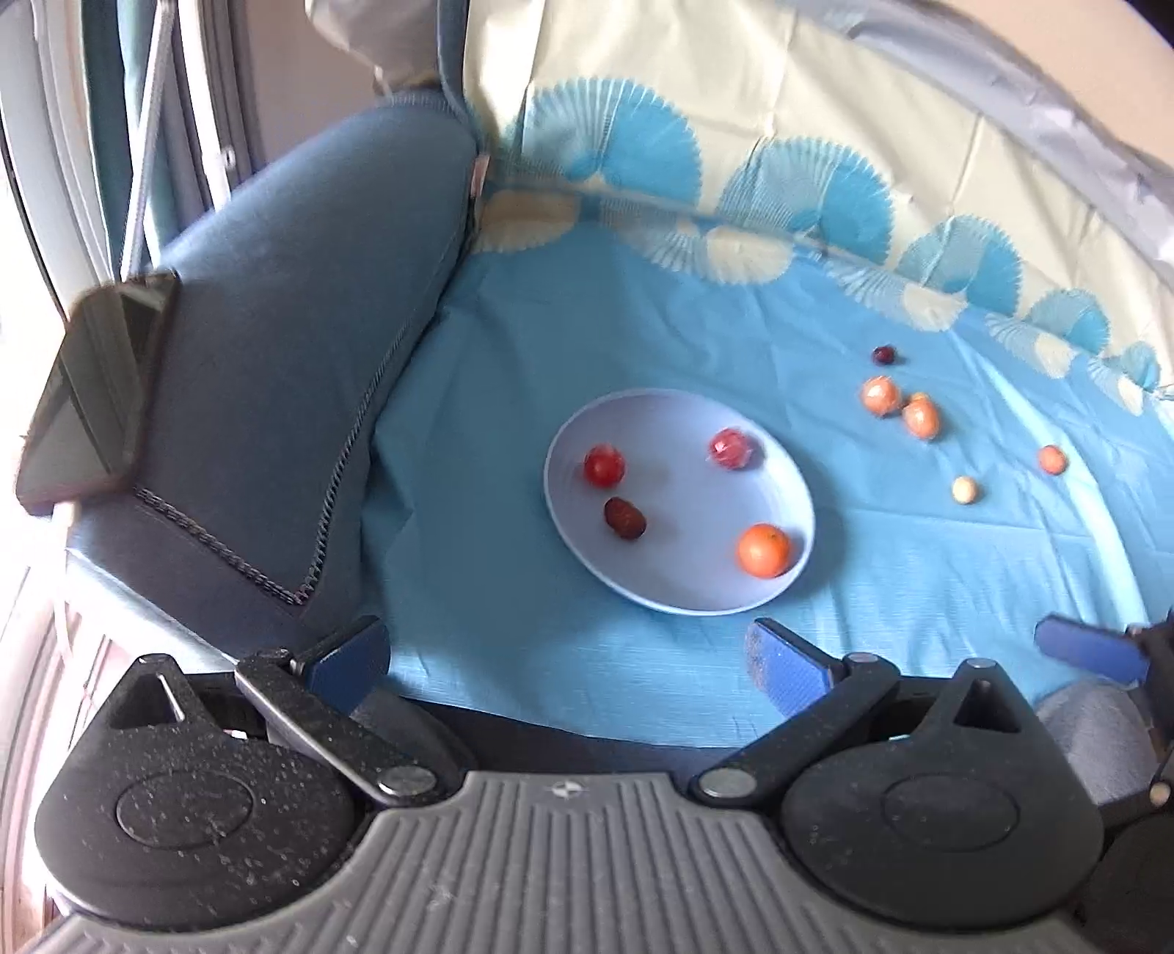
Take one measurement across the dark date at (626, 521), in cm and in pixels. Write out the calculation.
Actual size: about 3.3 cm
Edge pixels: (606, 501), (641, 536)
Size in the image = sqrt((641 - 606)^2 + (536 - 501)^2) = 49 px
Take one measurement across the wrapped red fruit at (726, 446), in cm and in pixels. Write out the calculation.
Actual size: about 3.7 cm
Edge pixels: (711, 439), (752, 459)
Size in the image = sqrt((752 - 711)^2 + (459 - 439)^2) = 46 px
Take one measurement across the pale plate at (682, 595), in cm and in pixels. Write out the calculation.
Actual size: about 20.0 cm
Edge pixels: (552, 439), (805, 566)
Size in the image = sqrt((805 - 552)^2 + (566 - 439)^2) = 283 px
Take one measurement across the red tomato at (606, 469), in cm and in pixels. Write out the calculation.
Actual size: about 3.1 cm
Edge pixels: (586, 453), (620, 481)
Size in the image = sqrt((620 - 586)^2 + (481 - 453)^2) = 44 px
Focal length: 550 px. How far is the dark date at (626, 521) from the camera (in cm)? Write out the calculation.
Distance from the camera = focal length * actual size / size in the image = 550 * 3.3 / 49 = 37.0 cm
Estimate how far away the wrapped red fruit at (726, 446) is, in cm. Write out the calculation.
Distance from the camera = focal length * actual size / size in the image = 550 * 3.7 / 46 = 44.2 cm
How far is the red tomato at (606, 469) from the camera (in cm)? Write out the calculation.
Distance from the camera = focal length * actual size / size in the image = 550 * 3.1 / 44 = 38.8 cm
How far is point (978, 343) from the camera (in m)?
0.619
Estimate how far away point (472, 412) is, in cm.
43.4
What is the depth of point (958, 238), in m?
0.615
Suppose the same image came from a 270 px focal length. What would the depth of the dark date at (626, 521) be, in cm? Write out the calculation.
Distance from the camera = focal length * actual size / size in the image = 270 * 3.3 / 49 = 18.2 cm
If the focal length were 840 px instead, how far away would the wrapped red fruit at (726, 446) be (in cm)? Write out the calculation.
Distance from the camera = focal length * actual size / size in the image = 840 * 3.7 / 46 = 67.6 cm
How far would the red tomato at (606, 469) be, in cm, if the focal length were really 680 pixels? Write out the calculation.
Distance from the camera = focal length * actual size / size in the image = 680 * 3.1 / 44 = 47.9 cm
